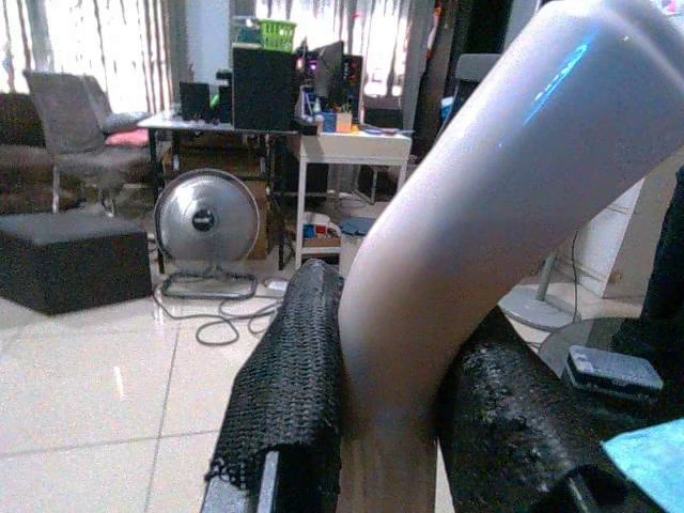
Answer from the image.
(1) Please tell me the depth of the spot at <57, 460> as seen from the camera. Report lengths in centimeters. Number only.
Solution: 97.4
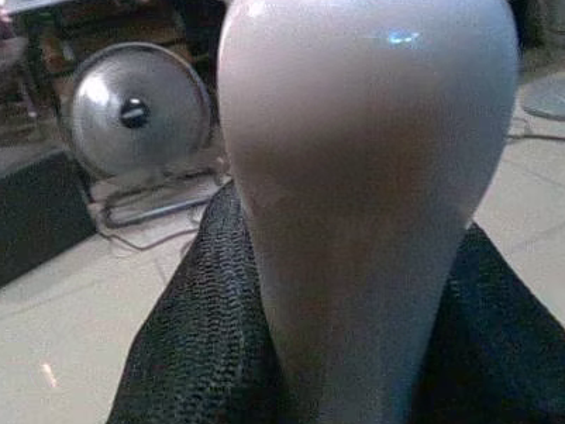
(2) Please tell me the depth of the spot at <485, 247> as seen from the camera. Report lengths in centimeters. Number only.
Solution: 6.9
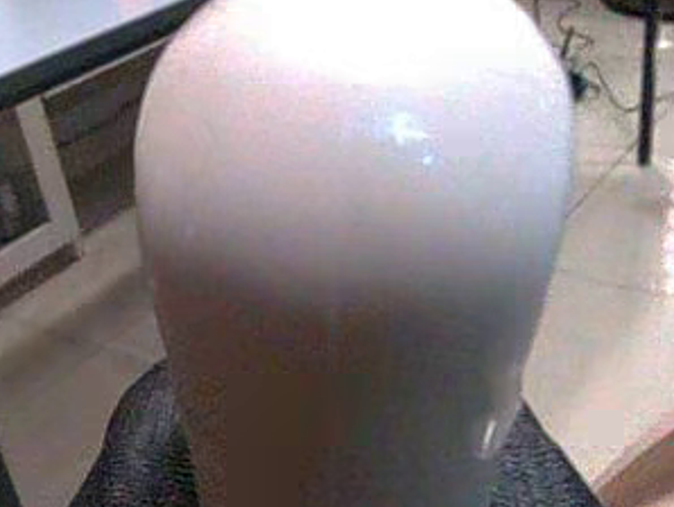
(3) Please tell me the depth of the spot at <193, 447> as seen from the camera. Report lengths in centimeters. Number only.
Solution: 5.8
